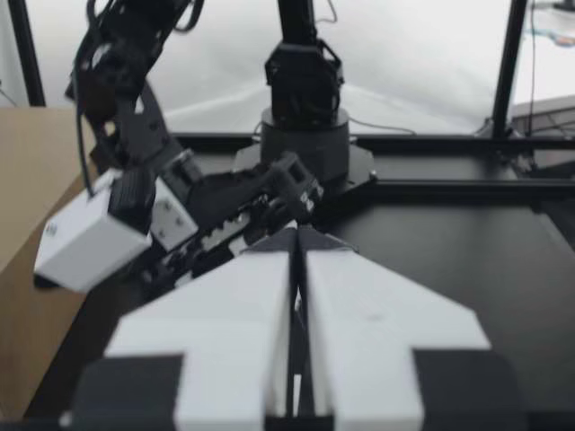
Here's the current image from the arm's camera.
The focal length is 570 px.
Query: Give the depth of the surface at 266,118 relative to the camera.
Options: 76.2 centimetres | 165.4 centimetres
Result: 76.2 centimetres
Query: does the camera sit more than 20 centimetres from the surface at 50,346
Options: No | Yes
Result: Yes
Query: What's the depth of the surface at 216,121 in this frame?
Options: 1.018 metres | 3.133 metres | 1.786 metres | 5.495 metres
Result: 1.018 metres
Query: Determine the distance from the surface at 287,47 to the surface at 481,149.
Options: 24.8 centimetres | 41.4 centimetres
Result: 41.4 centimetres
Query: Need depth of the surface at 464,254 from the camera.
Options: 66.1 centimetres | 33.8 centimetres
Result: 66.1 centimetres
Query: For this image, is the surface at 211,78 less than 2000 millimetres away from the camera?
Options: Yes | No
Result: Yes
